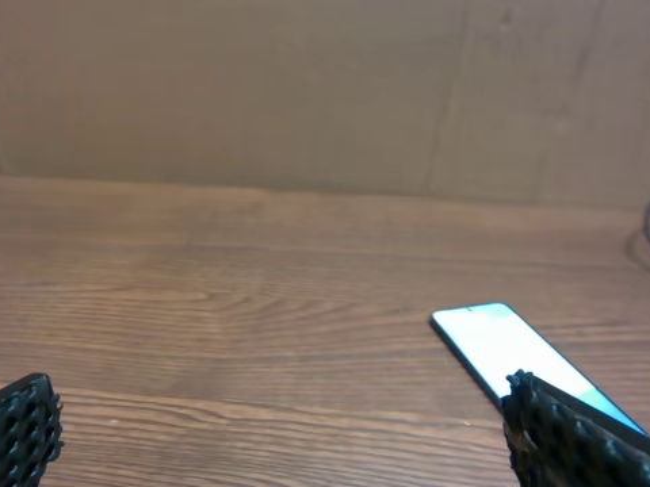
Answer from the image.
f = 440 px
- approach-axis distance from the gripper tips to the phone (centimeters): 20.2
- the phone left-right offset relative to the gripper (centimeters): 17.6 to the right
